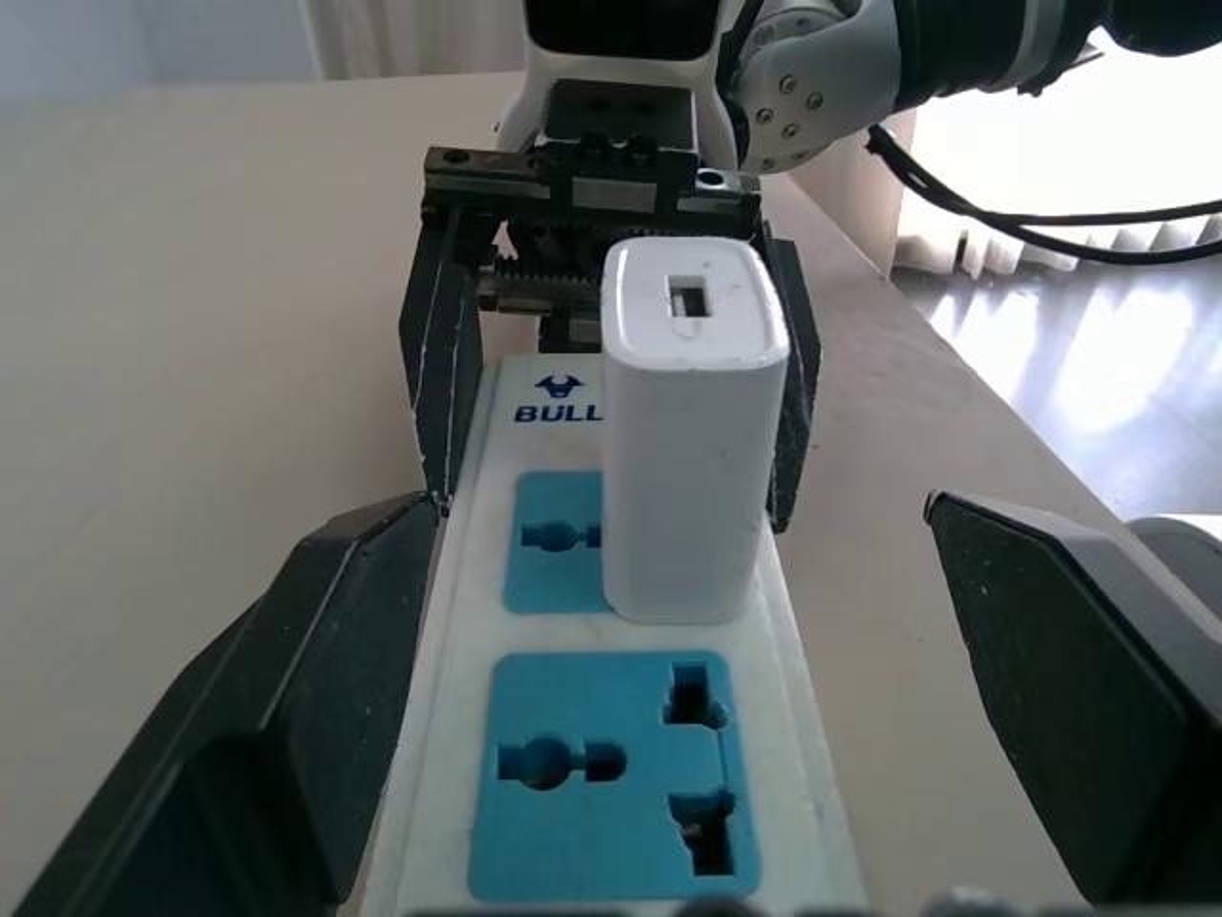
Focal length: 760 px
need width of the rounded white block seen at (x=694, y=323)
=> For the rounded white block seen at (x=694, y=323), the width is 0.023 meters.
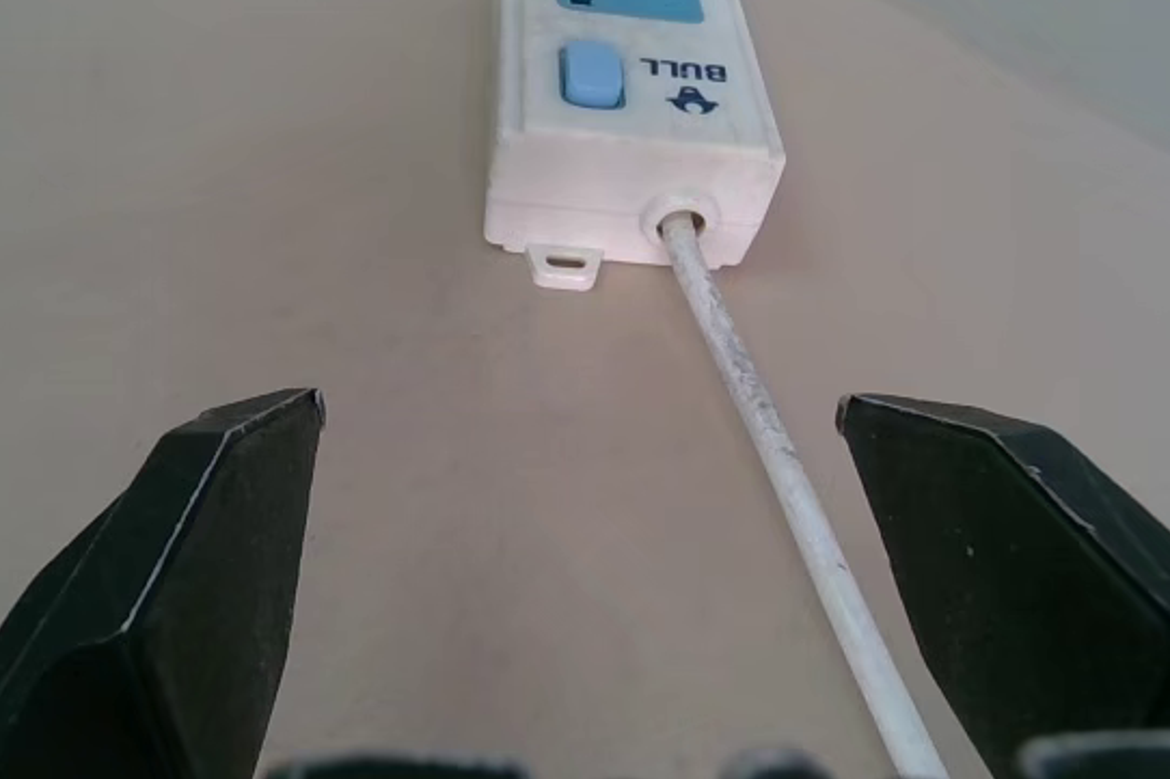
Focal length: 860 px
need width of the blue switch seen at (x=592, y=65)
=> For the blue switch seen at (x=592, y=65), the width is 0.013 meters.
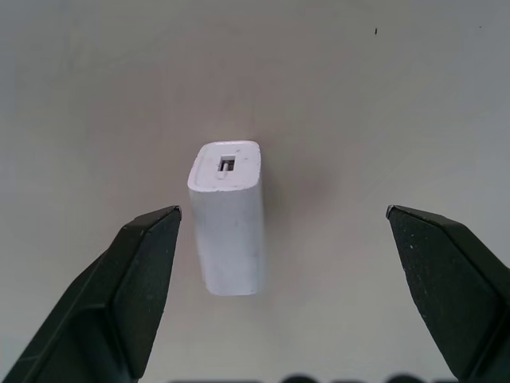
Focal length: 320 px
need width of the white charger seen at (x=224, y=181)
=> For the white charger seen at (x=224, y=181), the width is 0.022 meters.
